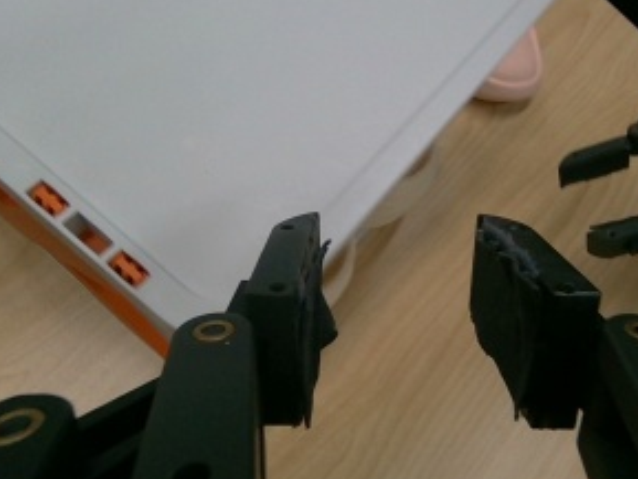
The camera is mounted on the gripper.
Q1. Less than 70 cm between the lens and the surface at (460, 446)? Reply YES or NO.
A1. YES

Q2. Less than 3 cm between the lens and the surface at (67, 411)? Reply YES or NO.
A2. NO

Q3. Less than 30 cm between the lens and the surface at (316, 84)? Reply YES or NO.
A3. YES

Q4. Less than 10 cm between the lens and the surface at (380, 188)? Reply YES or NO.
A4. NO

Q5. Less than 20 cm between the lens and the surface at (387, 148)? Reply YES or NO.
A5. YES

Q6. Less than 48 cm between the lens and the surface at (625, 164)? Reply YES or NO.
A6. YES

